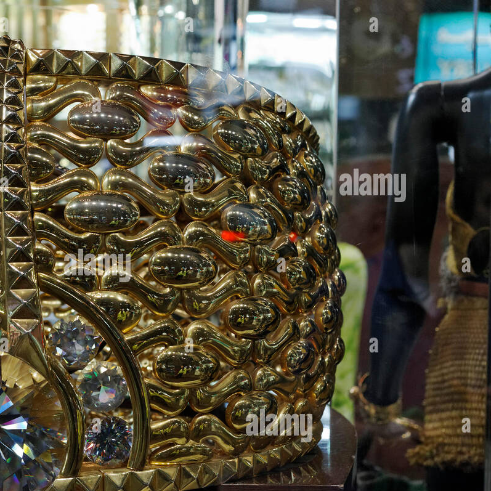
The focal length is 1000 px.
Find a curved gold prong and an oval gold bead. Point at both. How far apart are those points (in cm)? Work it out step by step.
Curved gold prong: at (121, 358), depth ~ 112.6 cm
Oval gold bead: at (101, 212), depth ~ 114.4 cm
Difference in the image plane ~ 16.8 cm
Depth difference = 114.4 - 112.6 = 1.8 cm
Straight-line distance = sqrt(difference in the image plane**2 + depth difference**2) = sqrt(16.8**2 + 1.8**2) = 16.9 cm
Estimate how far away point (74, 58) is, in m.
1.173
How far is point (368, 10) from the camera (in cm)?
149.6
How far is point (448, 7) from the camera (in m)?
1.429
